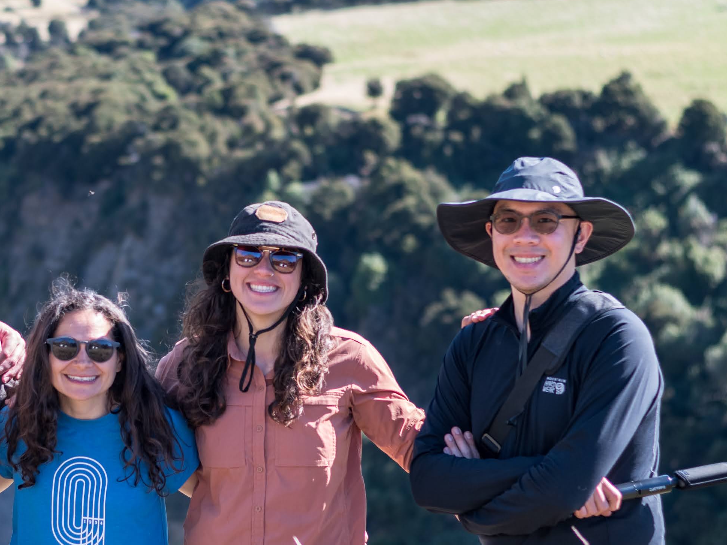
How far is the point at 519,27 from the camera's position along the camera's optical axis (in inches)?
1628

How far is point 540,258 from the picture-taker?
3765 mm

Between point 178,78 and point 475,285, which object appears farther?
point 178,78

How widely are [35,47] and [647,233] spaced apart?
43.7 m

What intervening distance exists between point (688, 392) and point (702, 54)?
1497 centimetres

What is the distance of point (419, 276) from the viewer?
86.7ft

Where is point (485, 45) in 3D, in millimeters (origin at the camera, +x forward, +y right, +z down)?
(38983, 3744, -7146)

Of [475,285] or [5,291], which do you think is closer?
[475,285]

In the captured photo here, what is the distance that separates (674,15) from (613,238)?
3773 centimetres

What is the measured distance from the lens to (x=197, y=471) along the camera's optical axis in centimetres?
366

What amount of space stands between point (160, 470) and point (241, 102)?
32.3 m

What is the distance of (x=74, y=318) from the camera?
334 centimetres

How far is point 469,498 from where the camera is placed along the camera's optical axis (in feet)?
11.7

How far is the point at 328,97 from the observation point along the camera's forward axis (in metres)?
35.1

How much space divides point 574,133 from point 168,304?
35.3 ft

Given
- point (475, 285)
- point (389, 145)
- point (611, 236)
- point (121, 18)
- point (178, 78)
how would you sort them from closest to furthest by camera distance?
point (611, 236) → point (475, 285) → point (389, 145) → point (178, 78) → point (121, 18)

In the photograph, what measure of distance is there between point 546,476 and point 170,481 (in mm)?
1038

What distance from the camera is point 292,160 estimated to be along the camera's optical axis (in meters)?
30.9

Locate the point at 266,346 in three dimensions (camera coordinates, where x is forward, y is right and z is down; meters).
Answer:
(3.75, -0.30, 0.23)

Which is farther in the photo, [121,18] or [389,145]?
[121,18]

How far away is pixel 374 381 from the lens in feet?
12.7

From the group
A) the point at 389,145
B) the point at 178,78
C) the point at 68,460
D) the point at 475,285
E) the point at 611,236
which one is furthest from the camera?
the point at 178,78

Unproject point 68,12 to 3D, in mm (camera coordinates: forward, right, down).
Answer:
(69937, -17316, -15390)
